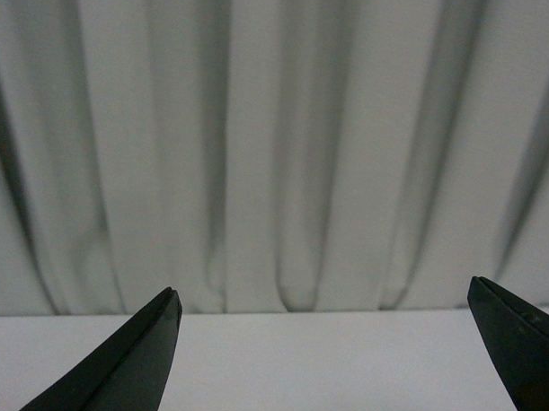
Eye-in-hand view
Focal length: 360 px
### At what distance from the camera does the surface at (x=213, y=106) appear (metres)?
Maybe 0.383 metres.

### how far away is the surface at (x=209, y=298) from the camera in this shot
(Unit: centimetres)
The depth is 50.1 centimetres.

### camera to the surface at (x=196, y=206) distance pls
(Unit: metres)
Its depth is about 0.429 metres.

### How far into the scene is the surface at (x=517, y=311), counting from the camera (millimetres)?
Its depth is about 80 millimetres.

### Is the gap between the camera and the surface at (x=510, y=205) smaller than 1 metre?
Yes

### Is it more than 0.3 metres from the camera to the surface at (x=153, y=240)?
Yes

